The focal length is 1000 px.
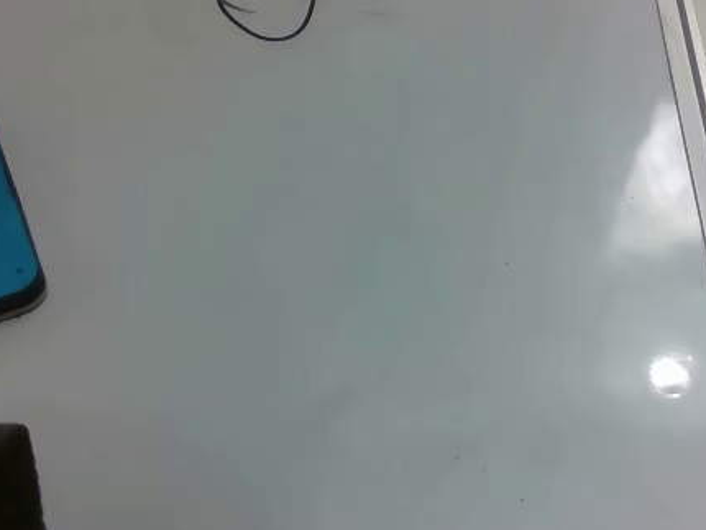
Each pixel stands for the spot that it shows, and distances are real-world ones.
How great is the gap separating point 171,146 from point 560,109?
0.617 ft

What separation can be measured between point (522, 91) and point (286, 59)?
117 millimetres

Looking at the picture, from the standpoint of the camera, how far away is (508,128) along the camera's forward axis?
48.0 cm

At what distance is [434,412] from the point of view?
1.323ft

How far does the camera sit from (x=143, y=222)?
0.437 meters

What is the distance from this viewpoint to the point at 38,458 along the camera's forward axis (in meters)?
0.380

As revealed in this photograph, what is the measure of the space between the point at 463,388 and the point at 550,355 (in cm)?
4.2

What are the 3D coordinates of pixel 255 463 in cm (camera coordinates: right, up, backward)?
(-3.7, -7.6, -38.6)

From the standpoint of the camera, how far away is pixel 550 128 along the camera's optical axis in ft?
1.581

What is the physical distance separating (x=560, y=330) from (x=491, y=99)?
127 millimetres

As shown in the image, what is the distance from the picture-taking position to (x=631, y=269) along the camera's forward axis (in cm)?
44.5

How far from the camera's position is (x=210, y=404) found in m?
0.396

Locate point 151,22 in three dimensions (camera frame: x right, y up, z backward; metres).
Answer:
(-0.098, 0.119, -0.496)

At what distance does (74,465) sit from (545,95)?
0.278 metres

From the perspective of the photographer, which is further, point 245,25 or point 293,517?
point 245,25

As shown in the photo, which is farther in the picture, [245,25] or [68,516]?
[245,25]

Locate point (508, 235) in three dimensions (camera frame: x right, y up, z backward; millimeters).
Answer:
(70, 13, -450)

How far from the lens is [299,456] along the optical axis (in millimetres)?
389

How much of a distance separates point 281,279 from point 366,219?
50mm

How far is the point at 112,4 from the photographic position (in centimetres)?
50.0
